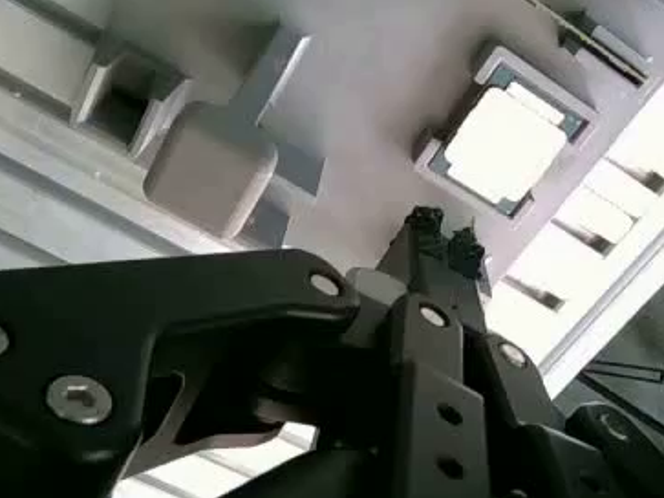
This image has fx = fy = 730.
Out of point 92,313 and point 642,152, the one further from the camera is point 642,152.
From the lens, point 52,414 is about 70mm away.
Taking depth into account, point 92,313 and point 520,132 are 262mm apart.
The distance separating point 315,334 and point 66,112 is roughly 282mm.
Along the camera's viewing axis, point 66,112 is 351mm out.
